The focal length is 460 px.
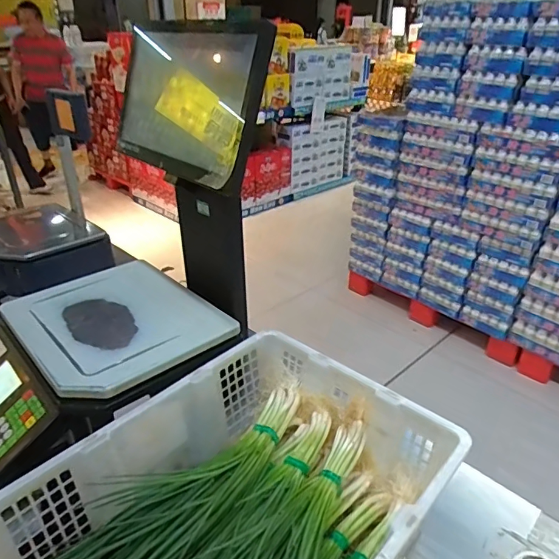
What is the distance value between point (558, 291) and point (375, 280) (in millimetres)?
915

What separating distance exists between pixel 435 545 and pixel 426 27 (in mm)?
2038

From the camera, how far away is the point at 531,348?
6.878ft

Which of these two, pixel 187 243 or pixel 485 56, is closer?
pixel 187 243

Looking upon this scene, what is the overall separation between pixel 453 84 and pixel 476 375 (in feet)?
4.323

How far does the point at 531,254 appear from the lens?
1.947 meters

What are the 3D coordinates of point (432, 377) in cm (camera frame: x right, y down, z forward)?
(73.9, 47.0, 223.7)

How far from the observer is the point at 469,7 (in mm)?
1854

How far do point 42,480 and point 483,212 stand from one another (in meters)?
1.989

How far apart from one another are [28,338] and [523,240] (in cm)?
187.8

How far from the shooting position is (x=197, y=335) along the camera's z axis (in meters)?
0.735

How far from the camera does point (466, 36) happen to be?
1.901 meters

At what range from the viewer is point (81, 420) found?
666mm

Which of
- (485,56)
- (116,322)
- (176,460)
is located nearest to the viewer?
(176,460)

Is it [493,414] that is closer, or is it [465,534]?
[465,534]

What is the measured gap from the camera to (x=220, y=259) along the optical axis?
0.899 meters

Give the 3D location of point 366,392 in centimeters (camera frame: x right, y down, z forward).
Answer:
(12.0, 15.5, 63.9)

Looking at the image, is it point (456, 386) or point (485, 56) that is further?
point (456, 386)

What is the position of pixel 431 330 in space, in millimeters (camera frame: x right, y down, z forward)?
(800, 270, 2442)

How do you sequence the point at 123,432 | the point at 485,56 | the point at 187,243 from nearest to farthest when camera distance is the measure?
the point at 123,432
the point at 187,243
the point at 485,56

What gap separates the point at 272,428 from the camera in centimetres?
64.2

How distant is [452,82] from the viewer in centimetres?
199.3

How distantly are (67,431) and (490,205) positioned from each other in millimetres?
1891
